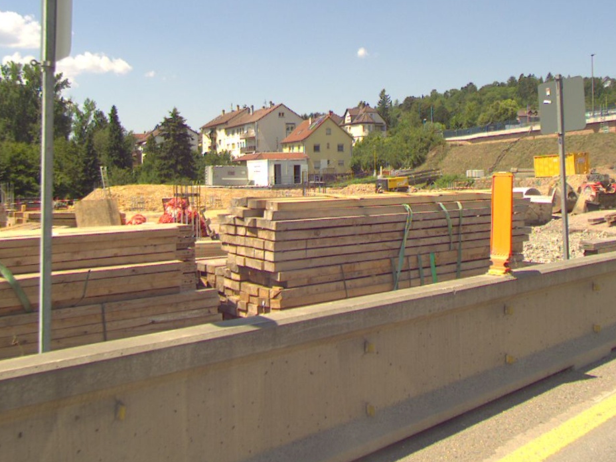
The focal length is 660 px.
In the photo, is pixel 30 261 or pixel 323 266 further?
pixel 323 266

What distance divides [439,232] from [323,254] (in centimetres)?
216

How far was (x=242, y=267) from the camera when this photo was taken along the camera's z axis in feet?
27.3

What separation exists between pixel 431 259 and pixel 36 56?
7.45 meters

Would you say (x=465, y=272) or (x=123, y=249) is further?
(x=465, y=272)

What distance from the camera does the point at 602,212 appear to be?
22.8 meters

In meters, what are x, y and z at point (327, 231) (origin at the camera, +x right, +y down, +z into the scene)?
(0.23, 0.00, 8.18)

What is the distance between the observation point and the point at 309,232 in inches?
315

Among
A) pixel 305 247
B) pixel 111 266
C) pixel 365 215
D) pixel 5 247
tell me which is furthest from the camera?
pixel 365 215

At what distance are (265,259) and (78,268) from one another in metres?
2.56

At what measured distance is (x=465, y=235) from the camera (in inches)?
390

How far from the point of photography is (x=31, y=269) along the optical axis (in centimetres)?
569

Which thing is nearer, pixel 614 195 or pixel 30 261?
pixel 30 261

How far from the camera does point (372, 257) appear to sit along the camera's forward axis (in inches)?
344

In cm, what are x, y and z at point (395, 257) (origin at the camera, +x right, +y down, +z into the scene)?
(117, 33, 900)

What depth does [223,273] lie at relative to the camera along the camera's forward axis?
28.9 ft

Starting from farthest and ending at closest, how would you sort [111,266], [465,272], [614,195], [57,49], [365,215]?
[614,195]
[465,272]
[365,215]
[111,266]
[57,49]

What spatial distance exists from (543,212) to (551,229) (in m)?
1.58

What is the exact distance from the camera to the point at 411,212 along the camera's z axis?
9092mm

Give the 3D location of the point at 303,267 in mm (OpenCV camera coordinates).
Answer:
(-64, 406, 7938)

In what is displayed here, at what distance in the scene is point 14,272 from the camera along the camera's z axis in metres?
5.60

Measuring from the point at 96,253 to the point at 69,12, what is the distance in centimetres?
369

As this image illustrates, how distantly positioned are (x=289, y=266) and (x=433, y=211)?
8.47 feet
